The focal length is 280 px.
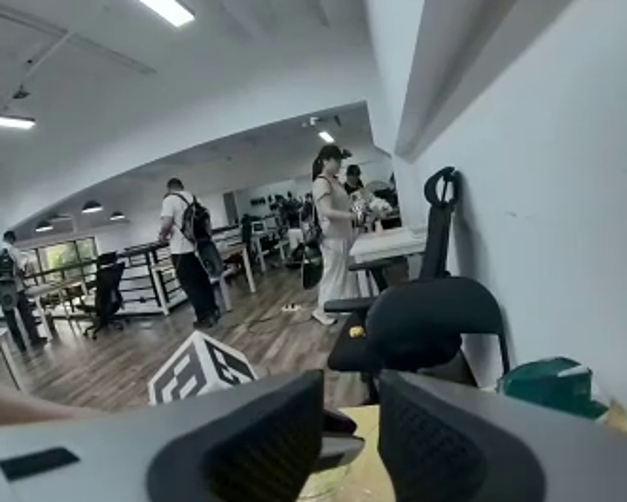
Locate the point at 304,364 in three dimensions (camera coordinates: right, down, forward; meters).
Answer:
(-0.084, 0.886, 2.177)

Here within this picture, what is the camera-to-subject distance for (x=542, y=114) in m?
0.402

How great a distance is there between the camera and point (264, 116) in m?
3.189

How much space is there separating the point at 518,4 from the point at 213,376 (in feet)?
2.394

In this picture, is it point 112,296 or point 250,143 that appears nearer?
point 112,296

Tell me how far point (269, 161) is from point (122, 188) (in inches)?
116.23

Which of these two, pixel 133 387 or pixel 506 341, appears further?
pixel 133 387

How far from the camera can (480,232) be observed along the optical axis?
95.3 centimetres

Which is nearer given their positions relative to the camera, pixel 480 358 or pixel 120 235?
pixel 480 358

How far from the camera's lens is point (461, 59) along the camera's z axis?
0.721 meters

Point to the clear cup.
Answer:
[330, 497]

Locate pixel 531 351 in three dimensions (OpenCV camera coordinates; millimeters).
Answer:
(574, 281, 622)

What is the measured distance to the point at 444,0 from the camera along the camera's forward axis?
443 millimetres

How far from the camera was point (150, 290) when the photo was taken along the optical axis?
437.7cm

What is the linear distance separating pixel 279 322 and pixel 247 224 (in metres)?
2.189

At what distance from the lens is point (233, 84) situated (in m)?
3.205

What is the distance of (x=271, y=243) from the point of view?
17.449 feet

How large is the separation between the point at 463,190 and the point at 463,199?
2.20 inches
